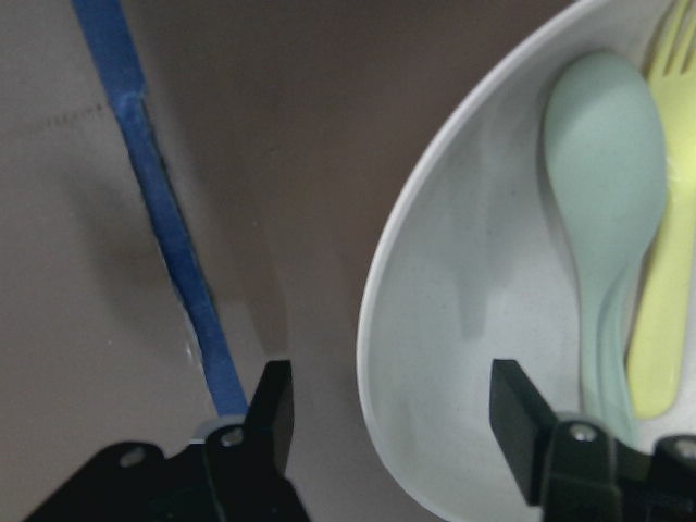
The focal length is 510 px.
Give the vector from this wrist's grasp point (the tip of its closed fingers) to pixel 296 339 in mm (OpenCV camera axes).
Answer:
(-31, -13, 5)

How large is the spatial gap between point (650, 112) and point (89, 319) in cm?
16.7

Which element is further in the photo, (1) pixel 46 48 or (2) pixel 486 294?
(2) pixel 486 294

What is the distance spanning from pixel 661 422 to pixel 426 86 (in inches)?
6.89

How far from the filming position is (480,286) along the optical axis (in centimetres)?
16.6

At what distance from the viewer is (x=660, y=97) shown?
5.74 inches

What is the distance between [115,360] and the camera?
15.2cm

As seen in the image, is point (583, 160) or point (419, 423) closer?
point (583, 160)

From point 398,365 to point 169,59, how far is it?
0.351 ft

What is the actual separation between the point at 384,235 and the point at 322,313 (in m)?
0.03

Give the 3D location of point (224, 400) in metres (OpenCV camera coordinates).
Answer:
(-0.044, 0.047, 0.168)

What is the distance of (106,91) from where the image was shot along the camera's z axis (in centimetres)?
12.2

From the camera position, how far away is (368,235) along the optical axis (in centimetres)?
15.5

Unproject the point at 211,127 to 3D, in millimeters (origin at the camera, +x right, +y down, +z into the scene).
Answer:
(-37, -34, 131)

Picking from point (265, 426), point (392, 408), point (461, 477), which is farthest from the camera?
point (461, 477)

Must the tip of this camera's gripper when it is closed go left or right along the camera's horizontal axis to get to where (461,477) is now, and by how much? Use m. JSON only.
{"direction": "right", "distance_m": 0.026}

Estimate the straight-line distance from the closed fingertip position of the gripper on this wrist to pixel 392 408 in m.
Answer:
0.008

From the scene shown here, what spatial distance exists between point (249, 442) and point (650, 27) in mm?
149

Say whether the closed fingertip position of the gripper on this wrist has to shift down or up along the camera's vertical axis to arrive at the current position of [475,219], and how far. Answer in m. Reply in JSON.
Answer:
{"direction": "up", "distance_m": 0.051}

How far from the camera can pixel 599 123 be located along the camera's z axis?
13.6 cm

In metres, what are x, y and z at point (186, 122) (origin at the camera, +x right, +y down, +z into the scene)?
(-0.043, -0.035, 0.129)

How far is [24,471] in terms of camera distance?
16.0 centimetres

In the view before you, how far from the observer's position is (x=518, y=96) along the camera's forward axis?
0.14 m

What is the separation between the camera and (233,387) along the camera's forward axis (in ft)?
0.55

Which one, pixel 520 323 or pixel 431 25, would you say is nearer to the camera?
pixel 431 25

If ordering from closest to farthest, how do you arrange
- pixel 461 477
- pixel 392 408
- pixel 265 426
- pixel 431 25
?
pixel 265 426, pixel 431 25, pixel 392 408, pixel 461 477

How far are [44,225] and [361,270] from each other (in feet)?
0.29
